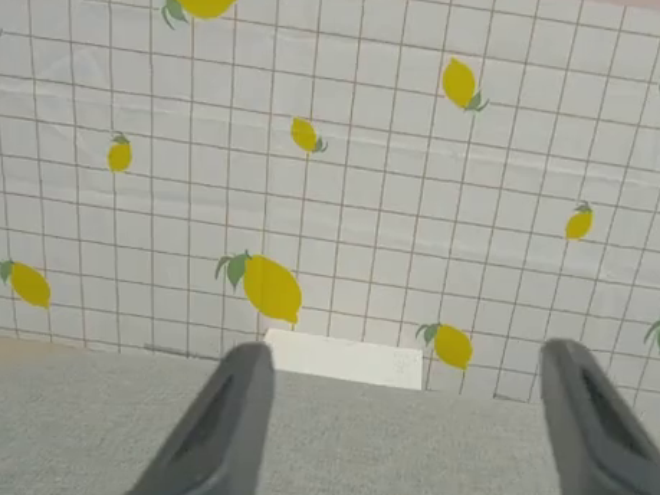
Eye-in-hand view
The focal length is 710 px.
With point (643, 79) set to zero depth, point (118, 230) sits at 140 millimetres.
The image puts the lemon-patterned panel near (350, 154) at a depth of 886 millimetres.
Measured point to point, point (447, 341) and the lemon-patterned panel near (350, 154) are 284 millimetres apart.
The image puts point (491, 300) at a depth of 923 millimetres.
